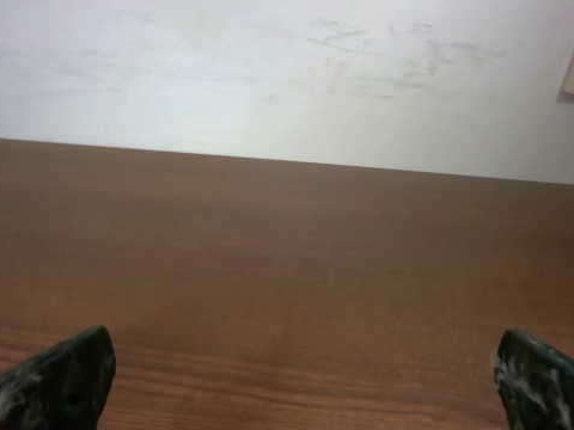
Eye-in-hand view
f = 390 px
<question>How much more depth does pixel (233, 149) have than pixel (433, 362)? Reply in plain English.</question>
<answer>Relative to pixel (433, 362), pixel (233, 149) is further back by 334 millimetres.</answer>
<question>How far is pixel (176, 153) to pixel (494, 43)? Reply in plain English.</question>
<answer>Measured point to point, pixel (176, 153) and pixel (494, 43) are 501 millimetres apart.</answer>
<question>Which object, pixel (398, 398) or pixel (176, 153), has more distance to the camera? Reply in plain English.</question>
<answer>Looking at pixel (398, 398) and pixel (176, 153), the one further back is pixel (176, 153).</answer>
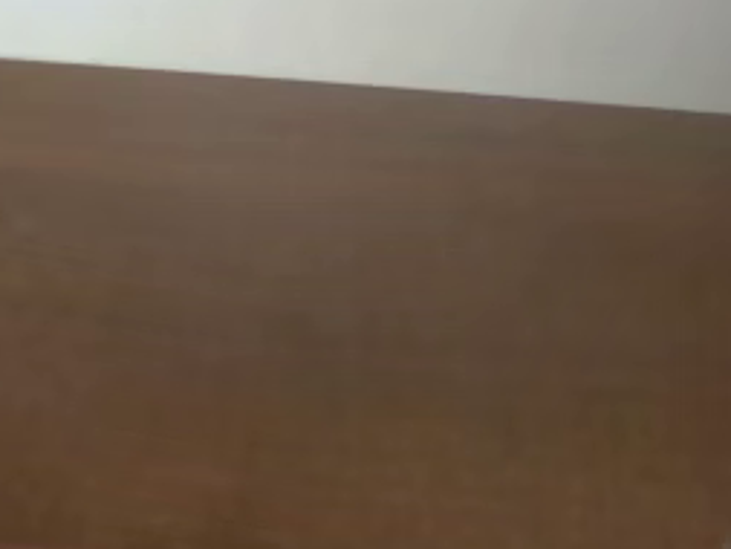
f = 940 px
<question>How much more depth does pixel (674, 249) have than pixel (460, 330)? Reply in plain English.</question>
<answer>Relative to pixel (460, 330), pixel (674, 249) is further back by 76 millimetres.</answer>
<question>How far is pixel (674, 249) to pixel (278, 247)? Reply in plain English.</question>
<answer>Measured point to point, pixel (674, 249) and pixel (278, 247) are 201 millimetres apart.</answer>
<question>Which object, pixel (278, 247) or pixel (88, 481), has more distance to the camera? Reply in plain English.</question>
<answer>Looking at pixel (278, 247) and pixel (88, 481), the one further back is pixel (278, 247).</answer>
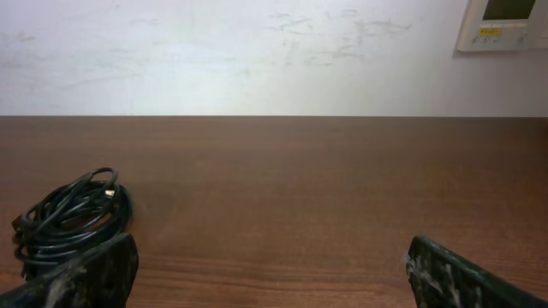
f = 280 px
<question>How much more depth does pixel (355, 28) have than pixel (43, 233)? Reply in plain English.</question>
<answer>Relative to pixel (43, 233), pixel (355, 28) is further back by 247 millimetres.</answer>
<question>How far is pixel (355, 28) to pixel (154, 133)? Reply in plain English.</question>
<answer>Measured point to point, pixel (355, 28) and pixel (154, 133) are 452 millimetres apart.</answer>
<question>Which object, pixel (140, 285) or pixel (469, 155), has more distance to the camera? Reply in plain English.</question>
<answer>Looking at pixel (140, 285) and pixel (469, 155), the one further back is pixel (469, 155).</answer>
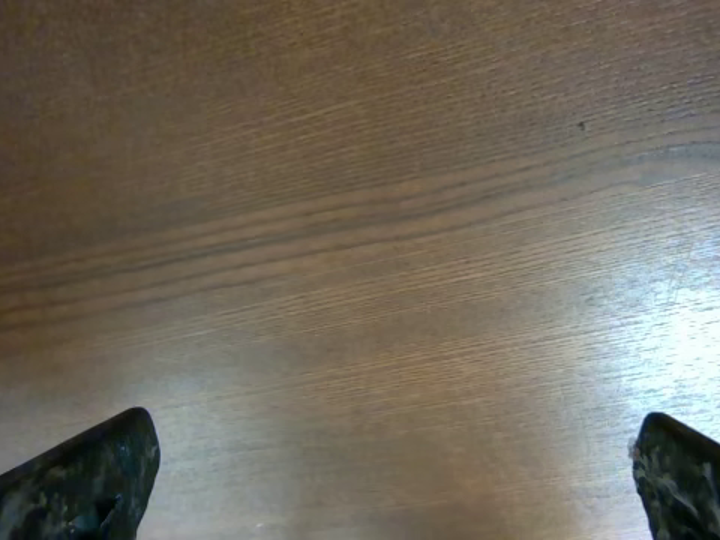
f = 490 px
<question>How far is pixel (318, 338) to pixel (3, 102)? Reply in plain English.</question>
<answer>Measured point to point, pixel (318, 338) and pixel (3, 102) are 191 millimetres apart.</answer>
